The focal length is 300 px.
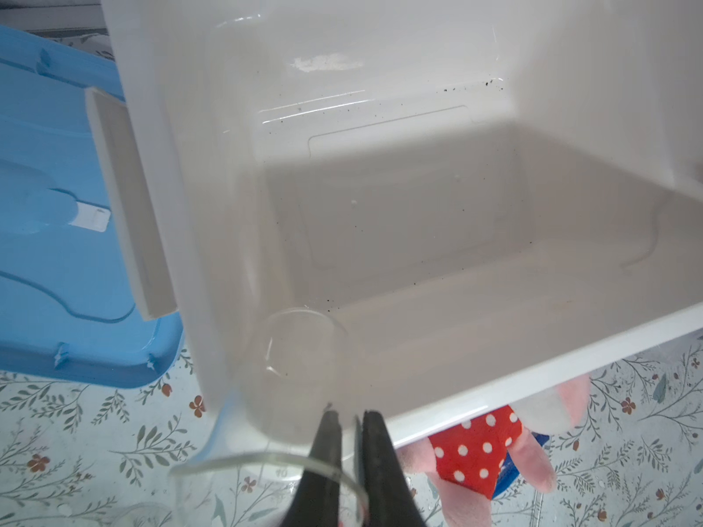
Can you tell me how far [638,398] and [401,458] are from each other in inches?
12.18

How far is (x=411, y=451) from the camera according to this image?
0.812 ft

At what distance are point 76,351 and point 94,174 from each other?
14.3 centimetres

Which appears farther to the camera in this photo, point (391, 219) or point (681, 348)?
point (681, 348)

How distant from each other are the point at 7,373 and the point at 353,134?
356 millimetres

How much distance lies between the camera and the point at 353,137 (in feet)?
0.956

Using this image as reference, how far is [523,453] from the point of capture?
9.75 inches

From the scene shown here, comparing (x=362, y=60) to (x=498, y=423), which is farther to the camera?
(x=362, y=60)

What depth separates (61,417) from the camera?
0.254 meters

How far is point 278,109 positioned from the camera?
10.73 inches

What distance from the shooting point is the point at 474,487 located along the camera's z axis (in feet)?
0.790

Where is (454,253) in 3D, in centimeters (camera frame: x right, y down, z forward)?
(10.8, -1.0, 31.2)

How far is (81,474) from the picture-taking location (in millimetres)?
255

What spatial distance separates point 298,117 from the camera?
279 mm

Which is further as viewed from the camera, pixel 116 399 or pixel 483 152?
pixel 483 152

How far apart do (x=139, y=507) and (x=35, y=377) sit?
0.448 feet

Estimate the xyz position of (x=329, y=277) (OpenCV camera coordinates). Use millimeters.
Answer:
(-22, 13, 289)

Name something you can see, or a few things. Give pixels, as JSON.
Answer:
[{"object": "clear beaker", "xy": [272, 456]}]
